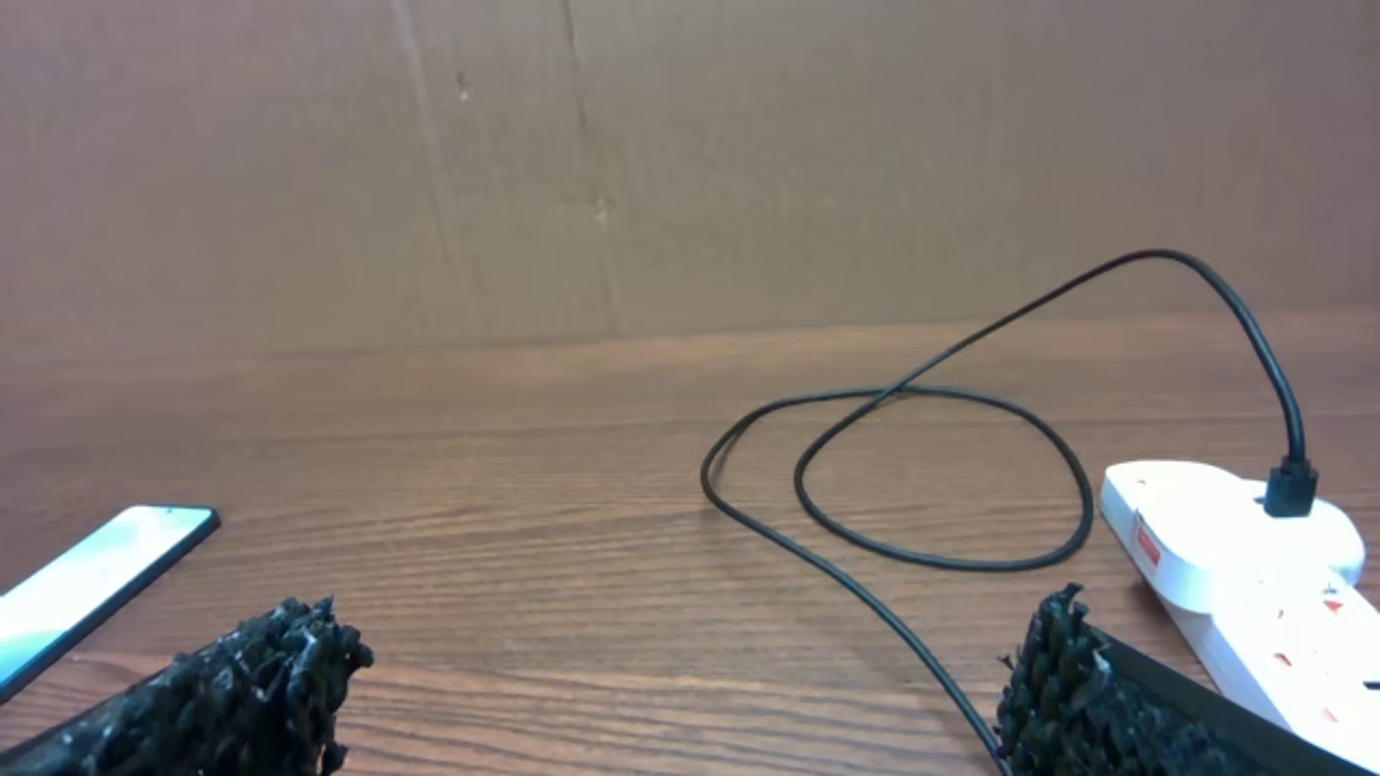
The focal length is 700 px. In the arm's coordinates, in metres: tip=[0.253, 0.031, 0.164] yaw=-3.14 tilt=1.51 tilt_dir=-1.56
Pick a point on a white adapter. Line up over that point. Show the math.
White adapter: at (1253, 572)
Going straight down, the gripper lands: below the picture
Offset right in the picture ~ 0.203 m
Offset up in the picture ~ 0.135 m
Picture right, in the arm's axes = (cos(yaw), sin(yaw)) = (cos(-3.14), sin(-3.14)) = (-1.000, -0.002)
Picture up, in the arm's axes = (-sin(yaw), cos(yaw)) = (0.002, -1.000)
Move = offset right * picture right + offset up * picture up = 0.203 * (-1.000, -0.002) + 0.135 * (0.002, -1.000) = (-0.203, -0.135) m
Goal = tip + move = (0.253, 0.031) + (-0.203, -0.135) = (0.050, -0.104) m
Distance to move = sqrt((-0.203)**2 + (-0.135)**2) = 0.244 m
Lined up already (within 0.02 m)? 0.244 >= 0.02, so no
